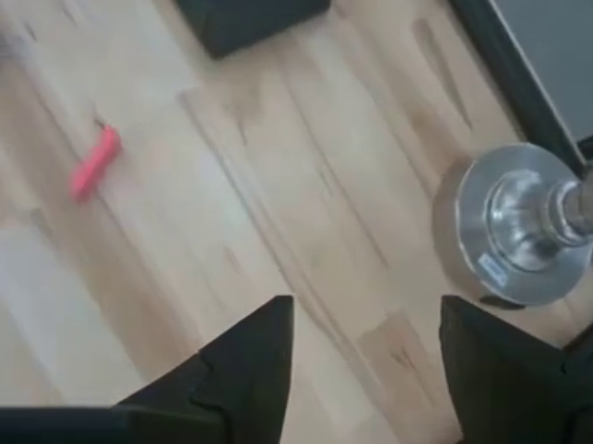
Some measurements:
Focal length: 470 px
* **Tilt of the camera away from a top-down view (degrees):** 16
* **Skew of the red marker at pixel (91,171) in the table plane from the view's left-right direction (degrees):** 61
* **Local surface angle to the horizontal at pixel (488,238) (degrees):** 27
